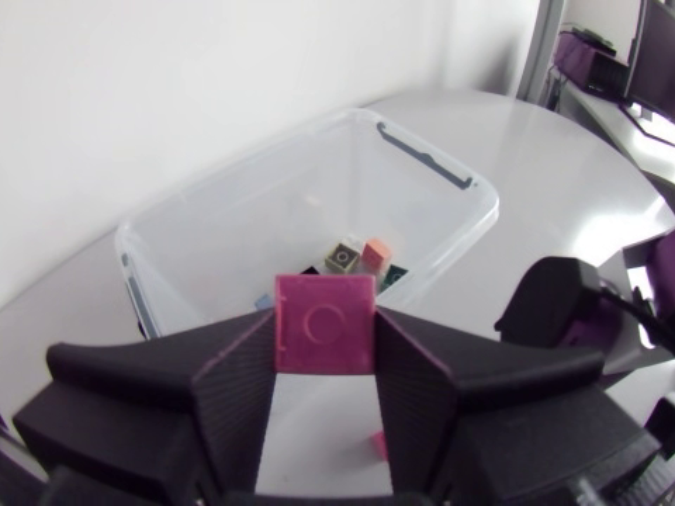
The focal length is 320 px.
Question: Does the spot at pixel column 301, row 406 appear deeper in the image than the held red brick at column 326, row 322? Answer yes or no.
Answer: yes

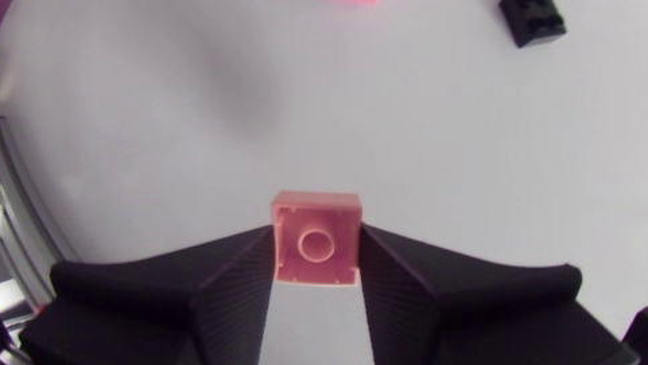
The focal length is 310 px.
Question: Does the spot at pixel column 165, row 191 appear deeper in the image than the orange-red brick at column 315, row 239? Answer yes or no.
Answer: yes

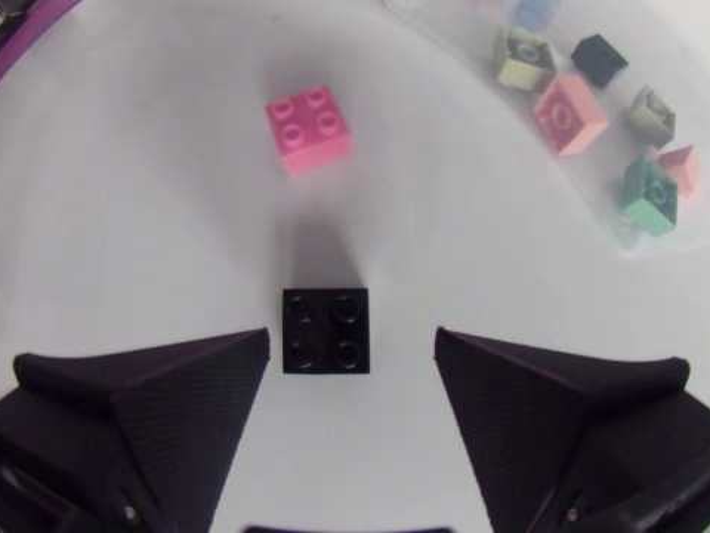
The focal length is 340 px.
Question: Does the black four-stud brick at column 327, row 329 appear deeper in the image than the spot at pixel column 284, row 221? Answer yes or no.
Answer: no

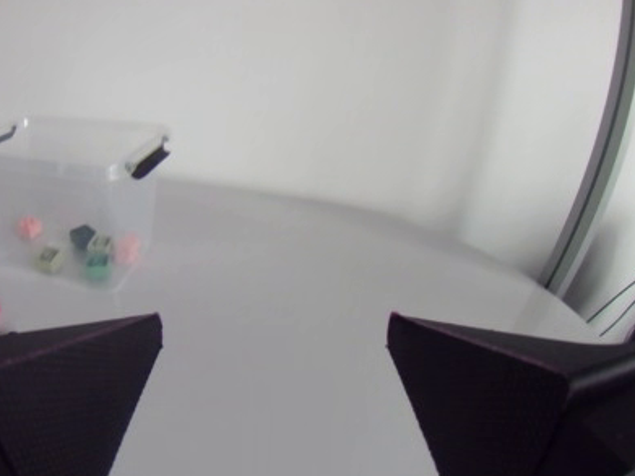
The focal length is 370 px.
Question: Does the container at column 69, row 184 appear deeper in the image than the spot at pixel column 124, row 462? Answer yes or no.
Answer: yes

